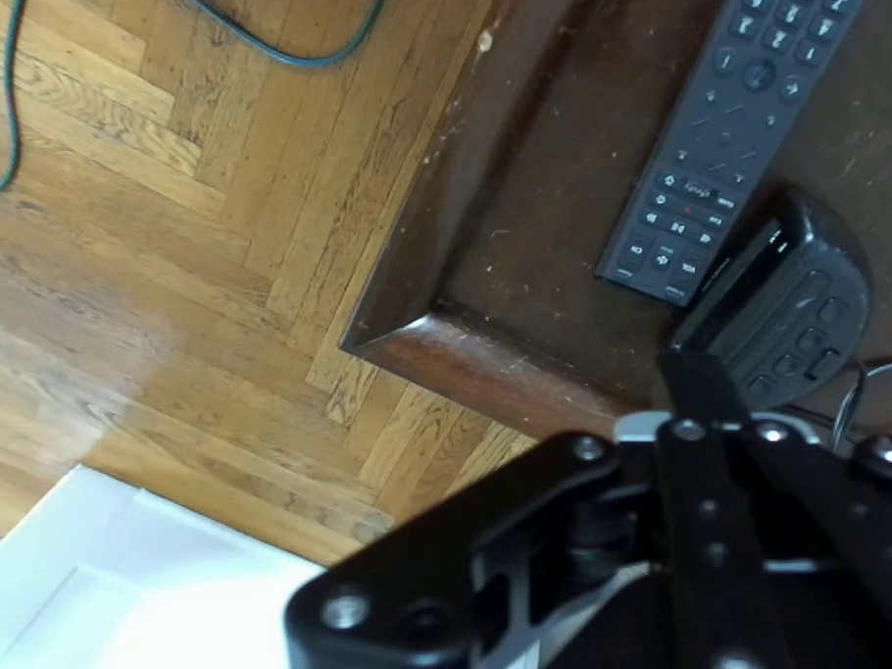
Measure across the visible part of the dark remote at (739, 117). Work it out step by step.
True size ≈ 4.4 cm
Edge pixels: (685, 85), (780, 141)
Size in pixels = √((780 - 685)² + (141 - 85)²) = 110 px
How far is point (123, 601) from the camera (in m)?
1.272
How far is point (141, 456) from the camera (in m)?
1.385
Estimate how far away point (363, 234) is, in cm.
109.8
